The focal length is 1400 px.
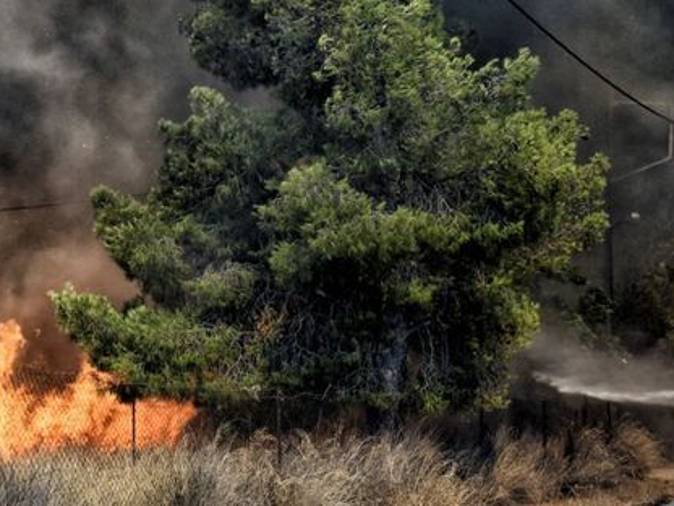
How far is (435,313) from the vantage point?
1954 centimetres

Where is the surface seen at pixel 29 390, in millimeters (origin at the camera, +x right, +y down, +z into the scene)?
(-6031, 2689, 27421)

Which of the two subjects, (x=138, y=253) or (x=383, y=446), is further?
(x=138, y=253)

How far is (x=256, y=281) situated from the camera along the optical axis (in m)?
19.7

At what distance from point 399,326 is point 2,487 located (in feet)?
29.8

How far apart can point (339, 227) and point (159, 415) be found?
31.2 ft

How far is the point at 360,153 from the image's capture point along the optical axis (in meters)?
18.8

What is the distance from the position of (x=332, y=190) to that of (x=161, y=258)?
2.78 meters

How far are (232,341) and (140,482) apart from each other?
253 inches

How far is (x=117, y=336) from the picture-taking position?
1841cm

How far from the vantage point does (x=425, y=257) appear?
1861cm

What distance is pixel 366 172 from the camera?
1884cm

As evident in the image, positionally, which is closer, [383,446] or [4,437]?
[383,446]

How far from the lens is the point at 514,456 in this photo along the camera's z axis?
19426 millimetres

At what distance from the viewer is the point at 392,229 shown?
17421 millimetres

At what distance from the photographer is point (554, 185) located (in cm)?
1780

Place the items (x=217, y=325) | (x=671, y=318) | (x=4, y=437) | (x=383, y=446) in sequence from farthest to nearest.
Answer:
(x=671, y=318)
(x=4, y=437)
(x=217, y=325)
(x=383, y=446)

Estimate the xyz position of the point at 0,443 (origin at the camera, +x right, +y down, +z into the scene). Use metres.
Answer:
(-5.80, 3.29, 24.09)

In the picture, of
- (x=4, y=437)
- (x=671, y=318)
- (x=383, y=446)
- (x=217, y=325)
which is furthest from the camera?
(x=671, y=318)

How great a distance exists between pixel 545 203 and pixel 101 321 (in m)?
6.00

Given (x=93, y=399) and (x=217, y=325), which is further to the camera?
(x=93, y=399)

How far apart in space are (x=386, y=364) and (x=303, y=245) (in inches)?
87.4

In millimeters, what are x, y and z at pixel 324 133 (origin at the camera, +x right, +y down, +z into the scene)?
(-175, -1715, 20139)
